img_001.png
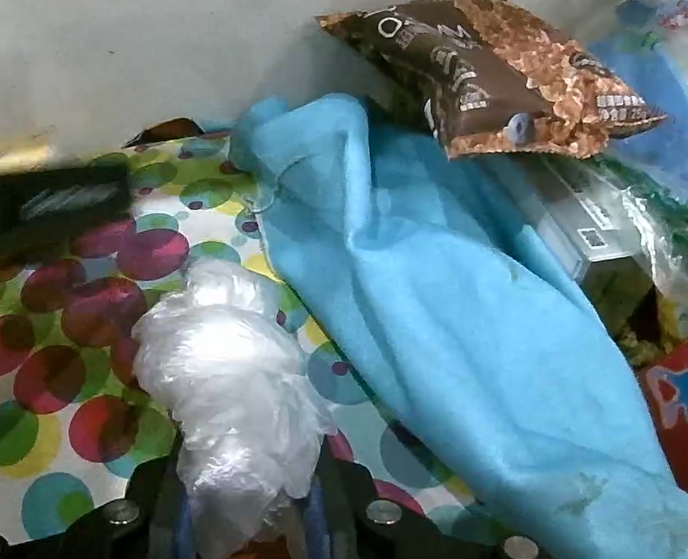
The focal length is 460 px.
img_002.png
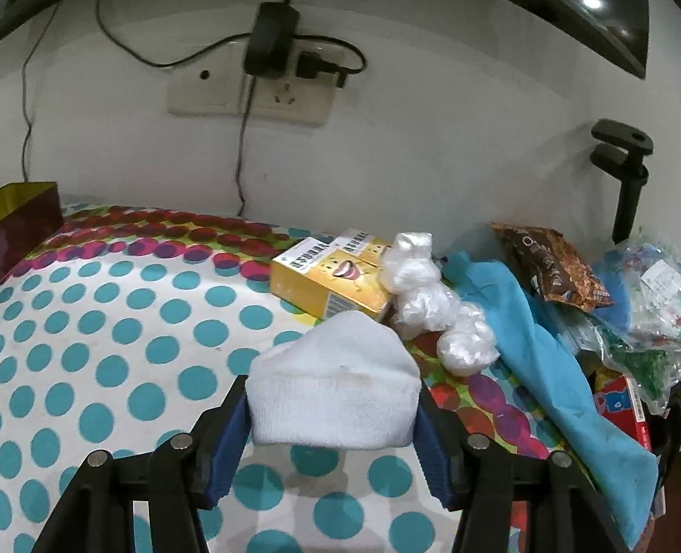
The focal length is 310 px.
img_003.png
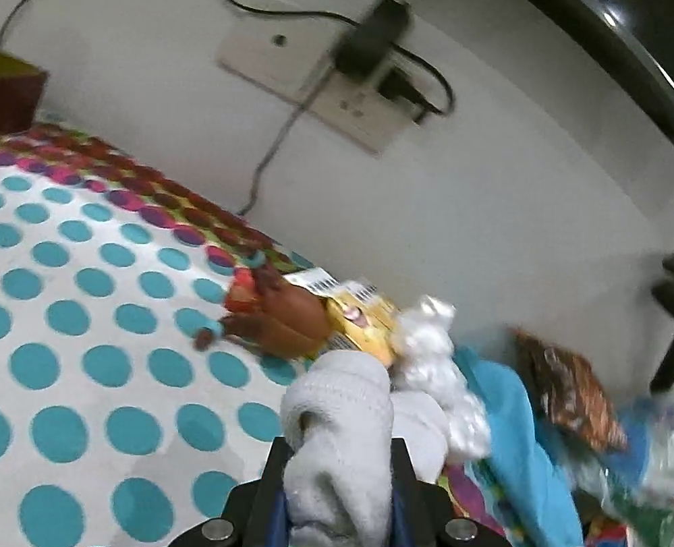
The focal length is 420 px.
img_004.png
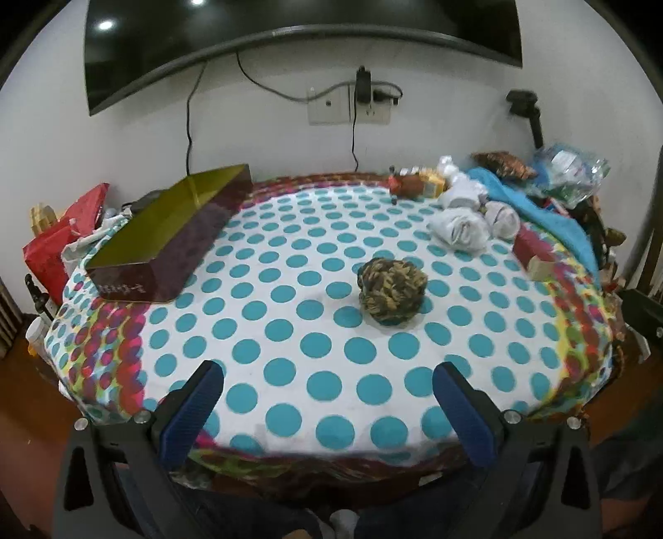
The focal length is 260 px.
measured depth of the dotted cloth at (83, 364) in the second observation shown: 13.4 cm.
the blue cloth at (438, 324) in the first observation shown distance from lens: 11.5 cm.
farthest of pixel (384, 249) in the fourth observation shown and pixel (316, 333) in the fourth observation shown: Pixel (384, 249) in the fourth observation shown.
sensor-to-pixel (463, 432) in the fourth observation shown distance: 7.1 cm.
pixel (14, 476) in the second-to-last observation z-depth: 9.6 cm.
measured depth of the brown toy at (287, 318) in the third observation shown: 22.1 cm.
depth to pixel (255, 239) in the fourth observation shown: 32.4 cm.
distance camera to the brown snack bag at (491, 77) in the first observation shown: 15.4 cm.
